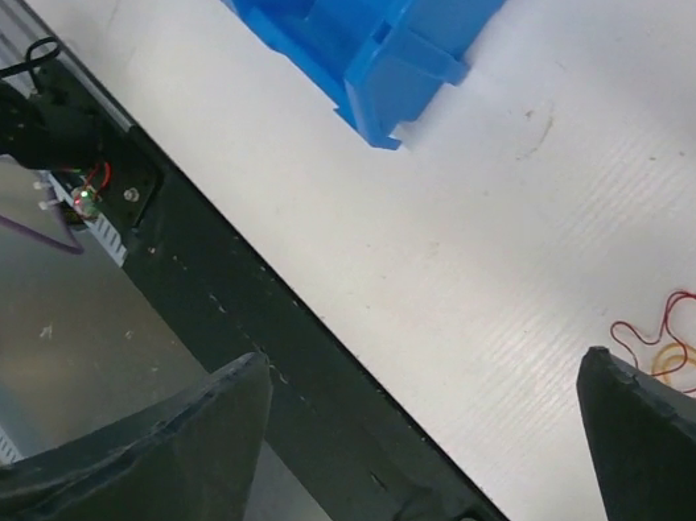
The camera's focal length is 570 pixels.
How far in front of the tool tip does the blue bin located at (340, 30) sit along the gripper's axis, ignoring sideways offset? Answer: 345 millimeters.
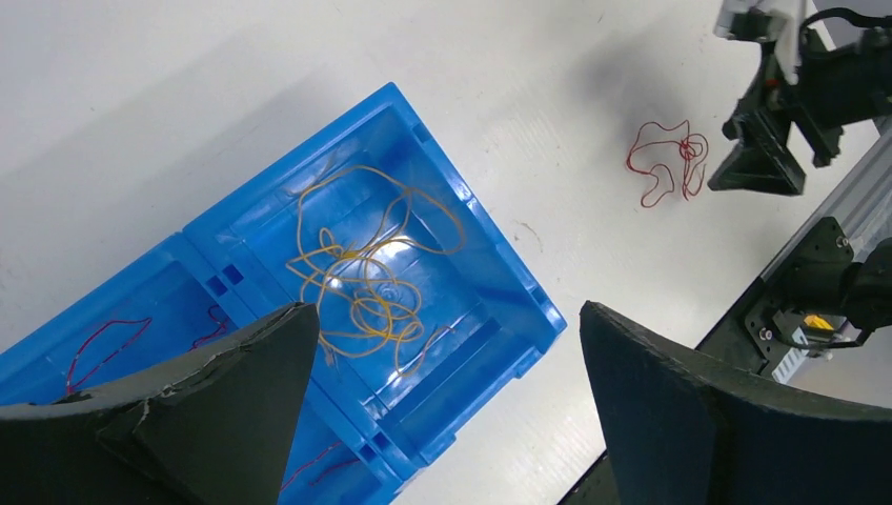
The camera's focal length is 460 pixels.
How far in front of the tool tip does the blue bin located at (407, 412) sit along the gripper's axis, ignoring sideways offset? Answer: 68 millimeters.
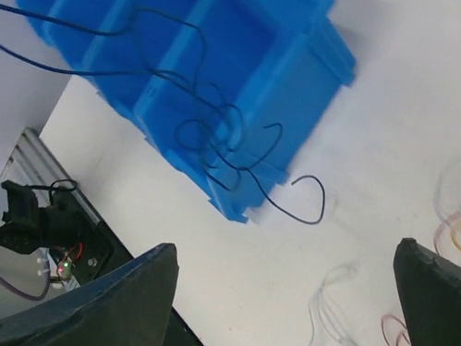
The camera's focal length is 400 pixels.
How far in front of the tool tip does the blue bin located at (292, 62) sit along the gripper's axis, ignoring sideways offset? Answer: 250 millimeters.
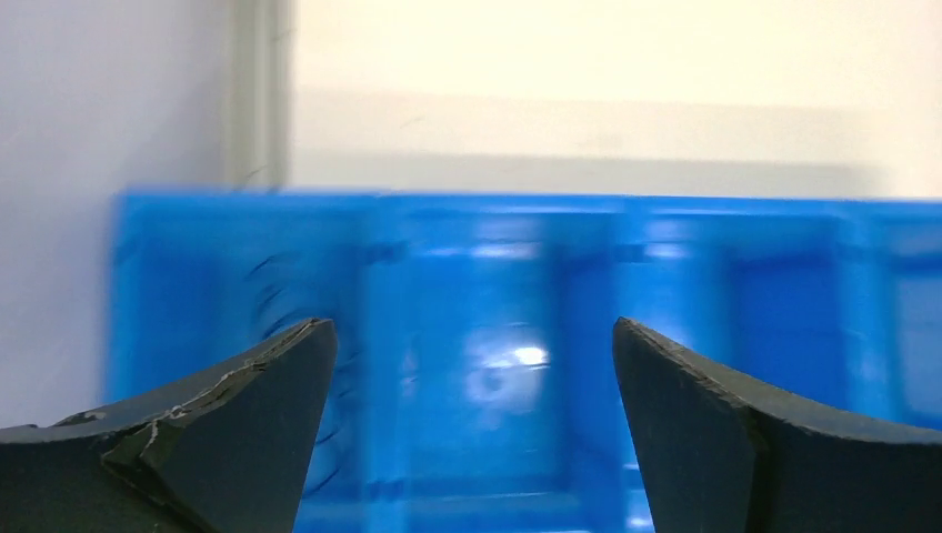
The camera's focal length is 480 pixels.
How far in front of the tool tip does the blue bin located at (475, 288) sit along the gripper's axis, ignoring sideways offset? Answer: 160 millimeters.
